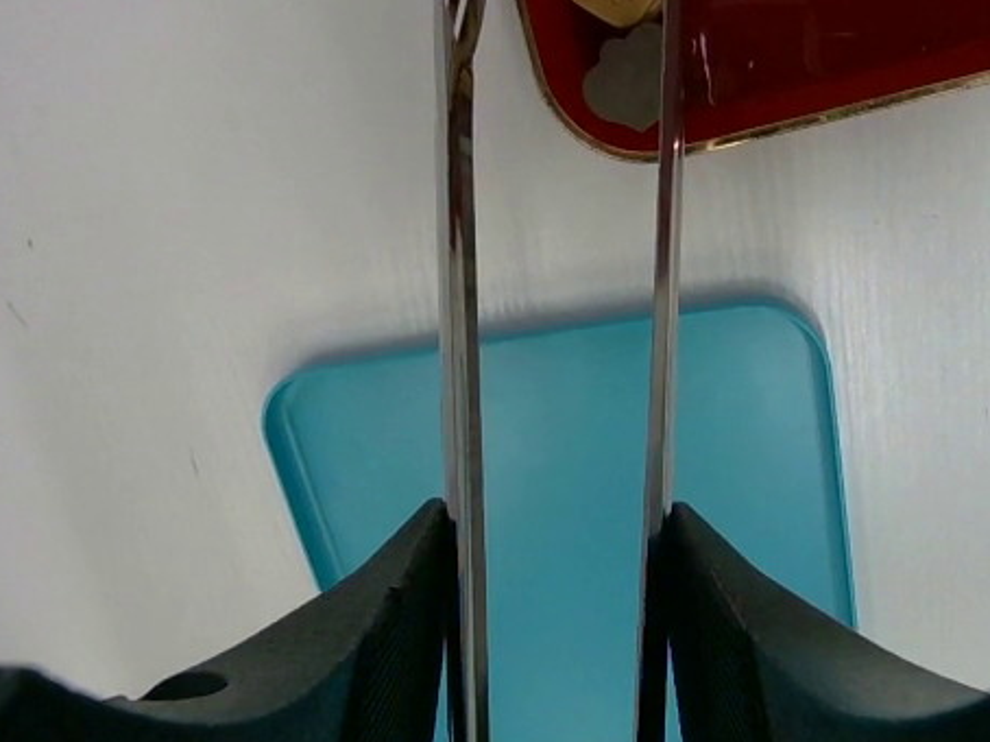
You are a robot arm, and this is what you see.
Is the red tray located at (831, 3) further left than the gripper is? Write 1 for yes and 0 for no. 0
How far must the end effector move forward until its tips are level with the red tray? I'd say 137 mm.
